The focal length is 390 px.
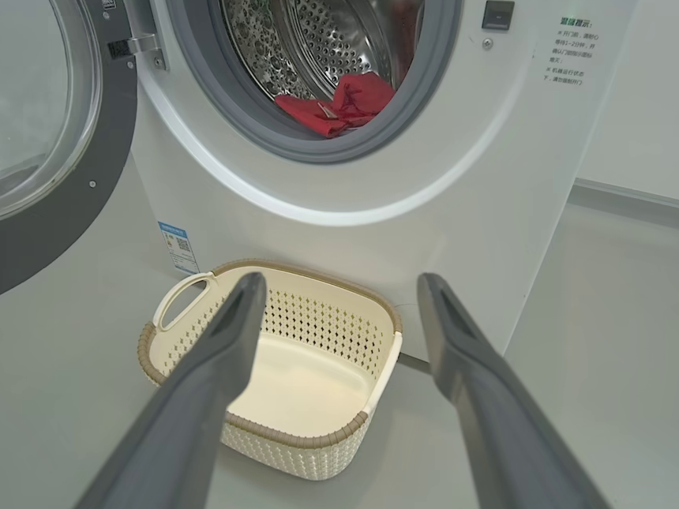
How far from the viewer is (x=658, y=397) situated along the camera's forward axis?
52.6cm

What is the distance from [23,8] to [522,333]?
0.713m

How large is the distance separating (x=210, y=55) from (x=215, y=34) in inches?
1.27

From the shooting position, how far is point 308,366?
0.549m

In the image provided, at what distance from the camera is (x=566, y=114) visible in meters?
0.295

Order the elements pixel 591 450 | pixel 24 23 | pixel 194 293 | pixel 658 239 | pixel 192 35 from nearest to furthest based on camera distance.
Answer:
pixel 24 23 → pixel 192 35 → pixel 591 450 → pixel 194 293 → pixel 658 239

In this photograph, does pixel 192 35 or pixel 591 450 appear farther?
pixel 591 450

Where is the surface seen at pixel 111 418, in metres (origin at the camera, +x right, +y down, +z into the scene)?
(-0.290, 0.209, 0.484)

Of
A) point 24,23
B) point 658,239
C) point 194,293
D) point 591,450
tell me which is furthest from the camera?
point 658,239

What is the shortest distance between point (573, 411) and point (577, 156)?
36.1 cm

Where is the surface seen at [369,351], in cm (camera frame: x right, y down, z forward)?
(4.0, 12.8, 51.7)

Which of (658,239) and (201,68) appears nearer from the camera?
(201,68)

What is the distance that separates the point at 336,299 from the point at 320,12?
19.56 inches

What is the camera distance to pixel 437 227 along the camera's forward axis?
40.0 cm

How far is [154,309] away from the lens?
2.070 ft

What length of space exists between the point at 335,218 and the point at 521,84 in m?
0.232

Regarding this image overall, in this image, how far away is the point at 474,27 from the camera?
0.299 metres

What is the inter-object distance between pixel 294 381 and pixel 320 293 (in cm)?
12.9

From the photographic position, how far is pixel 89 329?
0.597 m

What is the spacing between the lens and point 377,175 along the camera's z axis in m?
0.413

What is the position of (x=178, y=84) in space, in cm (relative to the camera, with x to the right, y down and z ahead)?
(-19.3, -20.5, 45.4)

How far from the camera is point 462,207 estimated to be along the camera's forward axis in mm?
375

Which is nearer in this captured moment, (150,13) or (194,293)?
(150,13)
